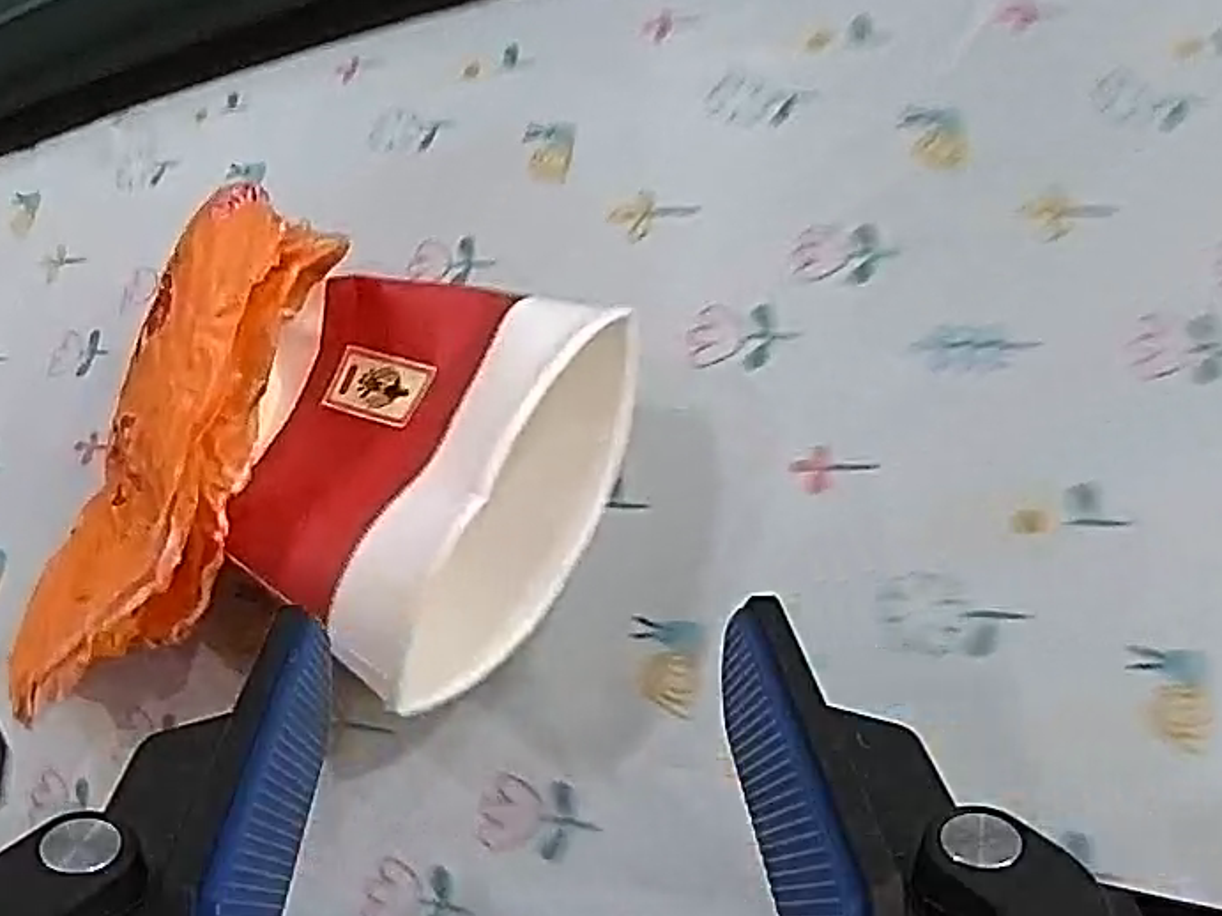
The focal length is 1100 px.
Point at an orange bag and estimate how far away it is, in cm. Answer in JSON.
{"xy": [140, 561], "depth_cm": 20.3}
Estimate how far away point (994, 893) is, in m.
0.07
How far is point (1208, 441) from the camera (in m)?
0.19
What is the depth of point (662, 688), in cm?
20.5
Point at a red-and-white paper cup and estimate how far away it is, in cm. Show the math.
Pixel: (444, 432)
Edges: (363, 681), (487, 290)
Apparent size = √((487 − 363)² + (681 − 290)²) = 410 px
Actual size ≈ 8.2 cm
Distance = focal length × actual size ÷ apparent size = 1100 × 8.2 ÷ 410 = 22.0 cm
